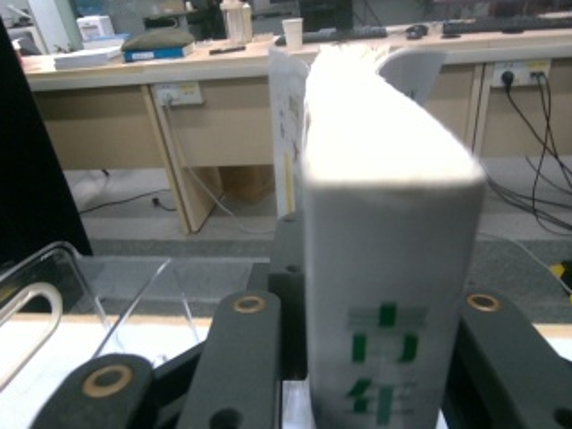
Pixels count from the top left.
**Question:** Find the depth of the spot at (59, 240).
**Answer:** 4.6 ft

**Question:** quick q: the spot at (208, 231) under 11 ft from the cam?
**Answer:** yes

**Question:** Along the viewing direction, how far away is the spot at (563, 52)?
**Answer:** 3.8 ft

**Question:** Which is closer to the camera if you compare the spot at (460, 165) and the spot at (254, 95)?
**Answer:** the spot at (460, 165)

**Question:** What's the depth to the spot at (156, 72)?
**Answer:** 4.7 ft

